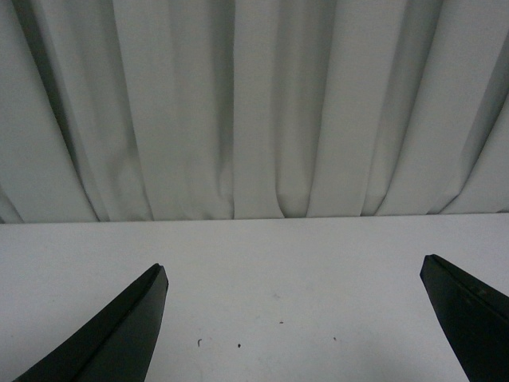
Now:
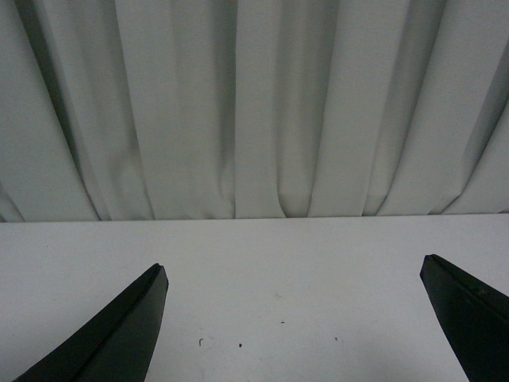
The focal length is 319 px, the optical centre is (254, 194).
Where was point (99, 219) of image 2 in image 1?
[98, 220]
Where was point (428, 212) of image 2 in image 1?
[427, 212]
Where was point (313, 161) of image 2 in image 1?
[311, 162]
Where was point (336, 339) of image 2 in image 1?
[334, 339]
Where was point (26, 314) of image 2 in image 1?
[25, 315]
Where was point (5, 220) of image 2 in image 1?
[4, 221]
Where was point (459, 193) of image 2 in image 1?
[458, 193]
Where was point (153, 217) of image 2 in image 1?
[152, 218]
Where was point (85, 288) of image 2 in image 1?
[84, 290]
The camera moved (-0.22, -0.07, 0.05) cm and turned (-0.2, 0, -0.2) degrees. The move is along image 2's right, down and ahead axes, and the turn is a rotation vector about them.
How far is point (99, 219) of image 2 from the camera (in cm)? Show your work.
Match in image 1: (98, 220)
Lens distortion: small
With the camera's turn undone = (98, 220) rotated by (0.2, 0, 0.2) degrees = (98, 218)
Shift in x = 98 - 99 = -1 px, too small to triangulate
Estimated depth: about 58.2 cm
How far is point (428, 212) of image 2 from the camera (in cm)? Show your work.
Match in image 1: (427, 212)
Lens distortion: small
With the camera's turn undone = (427, 212) rotated by (0.2, 0, 0.2) degrees = (427, 211)
Shift in x = 427 - 428 = -1 px, too small to triangulate
Estimated depth: about 58.0 cm
